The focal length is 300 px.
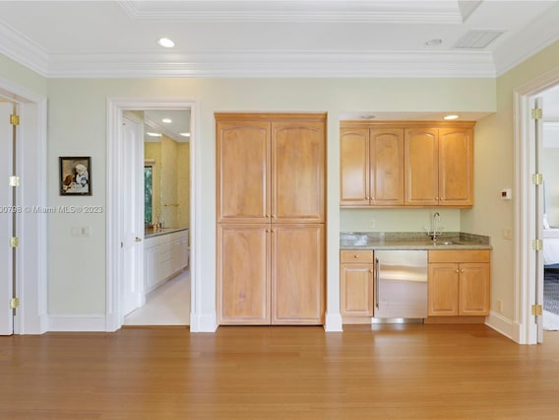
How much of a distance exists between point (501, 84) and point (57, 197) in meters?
4.90

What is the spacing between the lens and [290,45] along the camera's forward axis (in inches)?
118

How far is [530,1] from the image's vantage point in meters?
2.27

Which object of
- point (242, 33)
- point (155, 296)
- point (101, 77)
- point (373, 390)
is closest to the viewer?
point (373, 390)

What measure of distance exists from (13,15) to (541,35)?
4.55m

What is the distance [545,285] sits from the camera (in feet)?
15.9

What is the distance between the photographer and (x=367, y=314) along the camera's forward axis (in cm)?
333

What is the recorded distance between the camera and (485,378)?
7.57 ft

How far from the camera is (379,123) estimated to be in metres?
3.58

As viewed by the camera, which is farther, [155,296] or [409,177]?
[155,296]

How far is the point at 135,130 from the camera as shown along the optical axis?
13.2 feet

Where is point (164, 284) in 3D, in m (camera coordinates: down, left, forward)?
(1.29, 1.99, 5.33)

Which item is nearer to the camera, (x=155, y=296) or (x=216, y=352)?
(x=216, y=352)

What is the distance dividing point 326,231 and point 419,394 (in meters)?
1.68

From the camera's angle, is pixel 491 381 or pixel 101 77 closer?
pixel 491 381

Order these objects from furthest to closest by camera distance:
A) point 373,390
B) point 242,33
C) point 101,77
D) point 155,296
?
point 155,296 → point 101,77 → point 242,33 → point 373,390

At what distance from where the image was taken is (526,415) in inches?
74.4

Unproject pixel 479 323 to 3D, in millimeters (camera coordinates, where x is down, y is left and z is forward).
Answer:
(1305, -2302, 3367)

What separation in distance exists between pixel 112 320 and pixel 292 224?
221 centimetres

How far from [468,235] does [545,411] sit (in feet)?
6.97

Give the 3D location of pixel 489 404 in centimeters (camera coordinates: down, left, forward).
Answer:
(133, -143, 200)

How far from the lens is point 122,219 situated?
3570 mm

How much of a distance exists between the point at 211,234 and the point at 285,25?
84.1 inches
